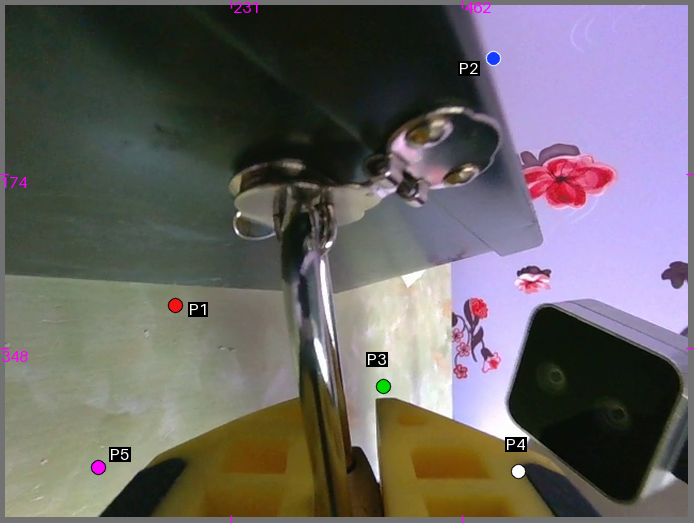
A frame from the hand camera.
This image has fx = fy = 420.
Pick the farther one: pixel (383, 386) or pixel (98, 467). pixel (383, 386)
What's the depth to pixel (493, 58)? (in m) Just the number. 0.605
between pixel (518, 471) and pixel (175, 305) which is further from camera pixel (175, 305)
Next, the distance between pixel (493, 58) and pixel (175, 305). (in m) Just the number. 0.612
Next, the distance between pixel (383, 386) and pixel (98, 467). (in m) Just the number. 0.230
